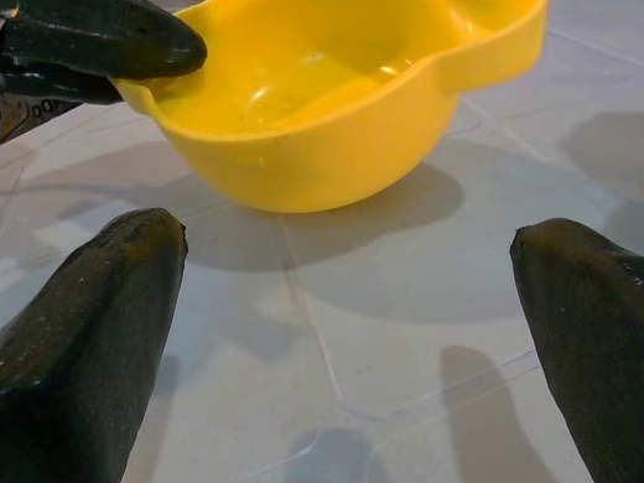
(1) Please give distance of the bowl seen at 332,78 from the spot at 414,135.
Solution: 8.1 centimeters.
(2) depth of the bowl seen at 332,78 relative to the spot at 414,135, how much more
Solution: 6.6 centimeters.
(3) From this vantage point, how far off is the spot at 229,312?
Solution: 15.9 centimeters.
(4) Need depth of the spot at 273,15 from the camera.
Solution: 21.3 centimeters.
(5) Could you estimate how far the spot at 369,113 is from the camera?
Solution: 13.6 centimeters.
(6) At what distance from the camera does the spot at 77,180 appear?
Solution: 23.8 centimeters.
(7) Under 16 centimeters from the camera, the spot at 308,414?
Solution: Yes.
